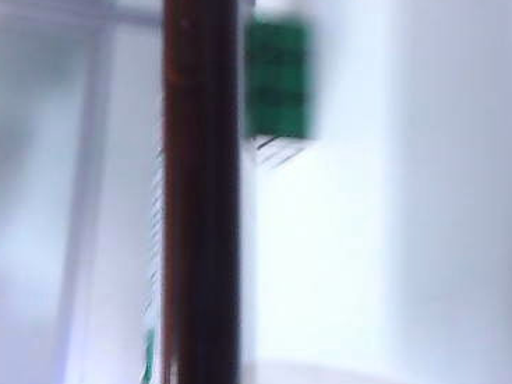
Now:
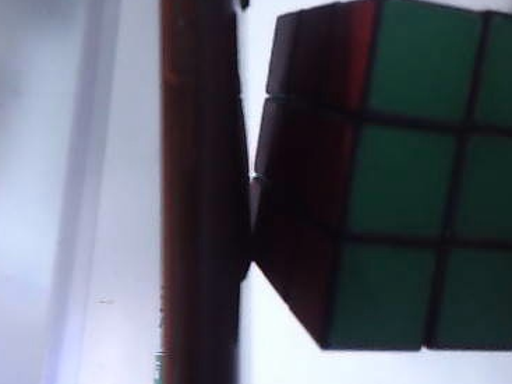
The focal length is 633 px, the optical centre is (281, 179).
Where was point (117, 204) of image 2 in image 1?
[111, 225]
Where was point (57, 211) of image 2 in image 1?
[63, 233]
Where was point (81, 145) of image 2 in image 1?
[81, 180]
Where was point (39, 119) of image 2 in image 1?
[47, 162]
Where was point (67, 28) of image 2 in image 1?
[69, 92]
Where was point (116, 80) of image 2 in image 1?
[107, 128]
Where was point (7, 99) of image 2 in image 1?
[22, 148]
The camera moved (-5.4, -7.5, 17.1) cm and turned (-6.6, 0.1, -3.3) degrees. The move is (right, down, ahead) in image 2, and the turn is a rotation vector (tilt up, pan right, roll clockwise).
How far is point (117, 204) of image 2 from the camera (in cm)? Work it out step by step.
Match in image 1: (111, 225)
Lens distortion: small
Without the rotation = (111, 225) rotated by (6.6, -0.1, 3.3) degrees = (110, 142)
Parallax in y = 142 - 204 = -62 px
Pixels from centre = 142 - 179 = -37 px
Depth = (focal length * move down - pixels from centre * move ahead) / parallax = (633 * (-7.5) - (-37) * 17.1) / (-62) = (-4747.5 - (-632.7)) / (-62) = -4114.8 / (-62) = 66.4 cm
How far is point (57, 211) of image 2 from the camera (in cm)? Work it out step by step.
Match in image 1: (63, 233)
Lens distortion: small
Without the rotation = (63, 233) rotated by (6.6, -0.1, 3.3) degrees = (62, 147)
Parallax in y = 147 - 211 = -64 px
Pixels from centre = 147 - 179 = -32 px
Depth = (focal length * move down - pixels from centre * move ahead) / parallax = (633 * (-7.5) - (-32) * 17.1) / (-64) = (-4747.5 - (-547.2)) / (-64) = -4200.3 / (-64) = 65.6 cm
